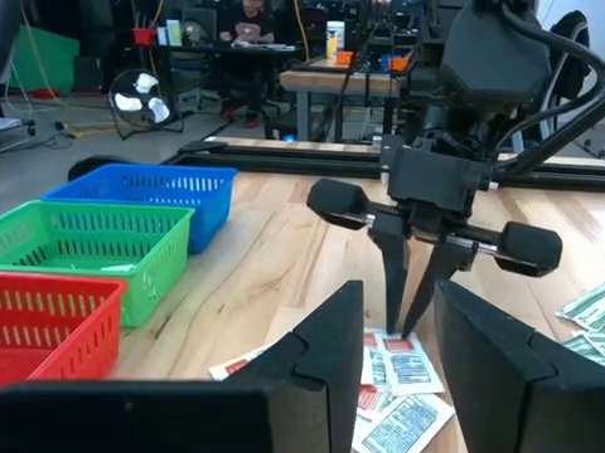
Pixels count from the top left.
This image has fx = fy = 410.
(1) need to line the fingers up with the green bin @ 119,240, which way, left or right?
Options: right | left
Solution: left
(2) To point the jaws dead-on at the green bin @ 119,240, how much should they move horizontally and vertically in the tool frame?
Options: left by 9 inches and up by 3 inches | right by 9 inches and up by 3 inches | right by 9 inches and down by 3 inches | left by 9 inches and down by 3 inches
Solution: left by 9 inches and down by 3 inches
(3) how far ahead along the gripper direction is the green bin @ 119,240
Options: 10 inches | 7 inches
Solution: 10 inches
